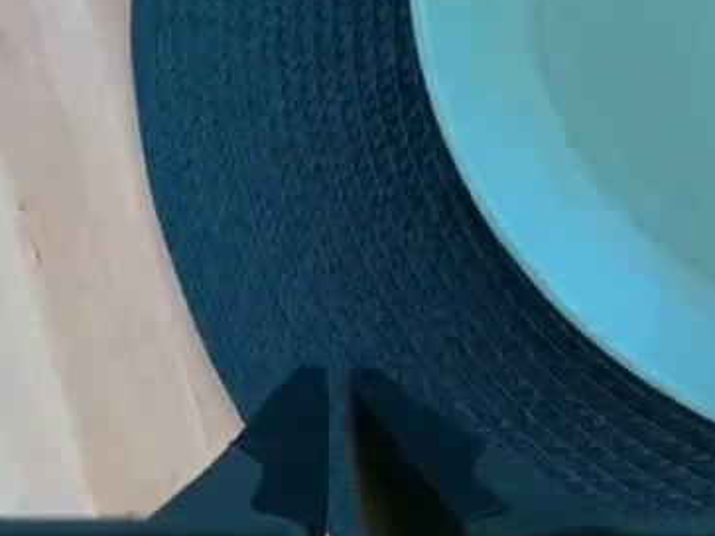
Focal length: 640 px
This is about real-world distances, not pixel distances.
the spot at column 410, row 334 ↔ the spot at column 274, row 253 distance:
4.2 cm
the spot at column 85, row 483 ↔ the spot at column 619, row 270 distance:
16.1 cm
the spot at column 152, row 481 ↔ the spot at column 339, row 399 distance:
11.3 cm
